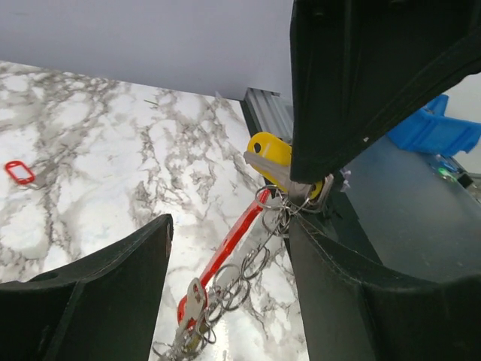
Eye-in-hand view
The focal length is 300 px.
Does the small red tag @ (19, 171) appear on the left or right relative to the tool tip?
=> Left.
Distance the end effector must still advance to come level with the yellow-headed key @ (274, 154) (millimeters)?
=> 31 millimeters.
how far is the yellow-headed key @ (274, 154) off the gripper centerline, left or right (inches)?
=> Right 1 inch.
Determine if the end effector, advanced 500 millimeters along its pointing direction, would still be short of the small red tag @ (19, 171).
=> No.
